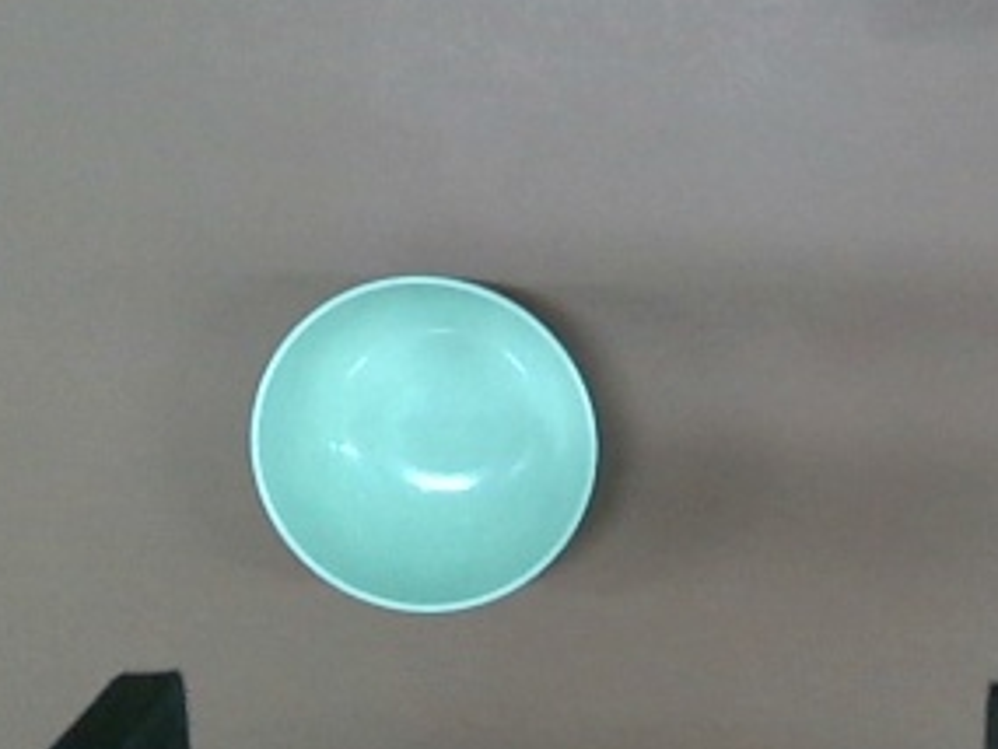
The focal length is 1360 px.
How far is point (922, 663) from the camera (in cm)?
59.2
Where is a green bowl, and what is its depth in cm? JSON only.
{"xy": [428, 439], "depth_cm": 57.5}
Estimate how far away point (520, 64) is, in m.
0.56
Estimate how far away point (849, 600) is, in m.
0.59
